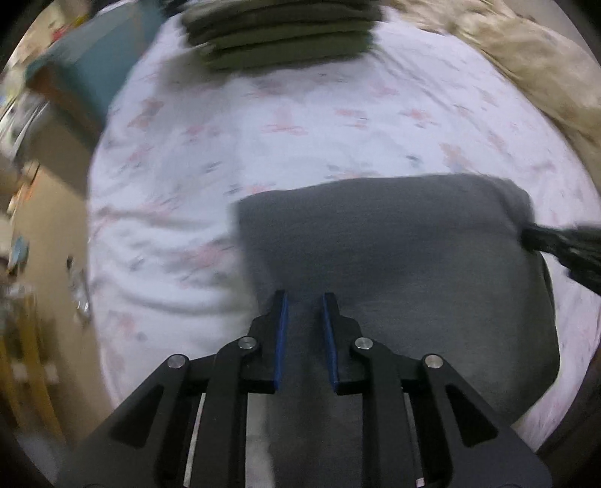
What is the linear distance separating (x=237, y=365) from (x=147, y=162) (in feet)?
0.86

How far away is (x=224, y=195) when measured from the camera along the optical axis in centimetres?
20.1

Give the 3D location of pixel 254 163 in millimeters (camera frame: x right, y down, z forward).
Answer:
(-46, -76, 215)

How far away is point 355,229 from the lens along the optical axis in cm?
14.0

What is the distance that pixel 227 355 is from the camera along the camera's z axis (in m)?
0.07

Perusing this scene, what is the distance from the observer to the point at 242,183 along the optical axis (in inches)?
8.10

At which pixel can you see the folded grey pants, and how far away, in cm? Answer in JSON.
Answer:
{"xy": [406, 262], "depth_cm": 14.3}

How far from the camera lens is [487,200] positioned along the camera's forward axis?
160 mm

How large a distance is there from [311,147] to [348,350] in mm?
200

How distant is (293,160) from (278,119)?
68 millimetres

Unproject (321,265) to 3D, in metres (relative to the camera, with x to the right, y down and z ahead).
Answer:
(0.012, 0.014, 0.137)

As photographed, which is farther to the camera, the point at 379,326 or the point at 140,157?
the point at 140,157

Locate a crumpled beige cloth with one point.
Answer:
(533,63)

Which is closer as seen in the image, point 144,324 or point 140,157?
point 144,324

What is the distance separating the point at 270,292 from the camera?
133 millimetres

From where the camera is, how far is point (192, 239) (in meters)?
0.18

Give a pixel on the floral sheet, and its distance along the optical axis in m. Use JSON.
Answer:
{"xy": [300, 124], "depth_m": 0.236}

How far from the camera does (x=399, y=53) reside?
0.982 feet

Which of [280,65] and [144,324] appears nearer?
[144,324]

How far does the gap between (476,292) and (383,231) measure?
9.6 centimetres
